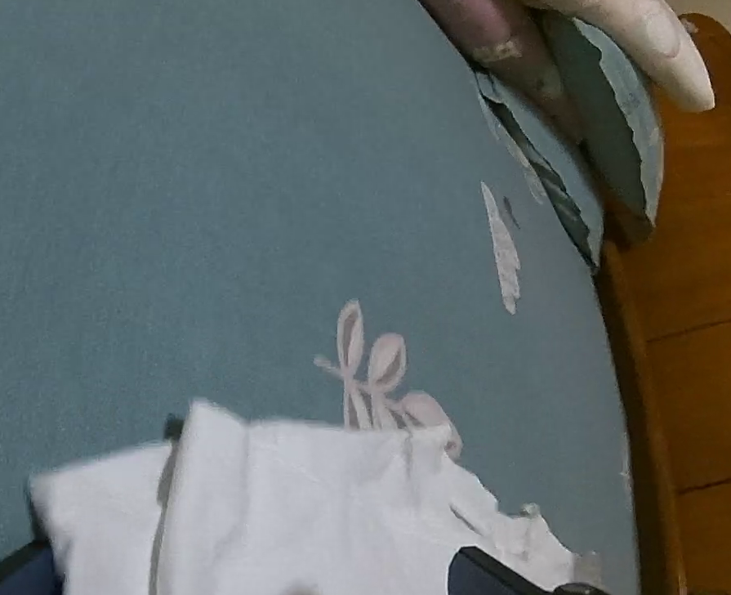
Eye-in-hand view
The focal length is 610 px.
Taking the surface at (160, 323) as the reference, the surface at (373, 198) is farther away by 15.6 centimetres.
Taking the surface at (29, 360) as the reference, the surface at (407, 283) is farther away by 19.5 centimetres.
Taking the surface at (42, 419) as the reference, the surface at (553, 187) is farther away by 72.0 centimetres.
The camera is separated from the surface at (491, 350) by 40.7 centimetres.
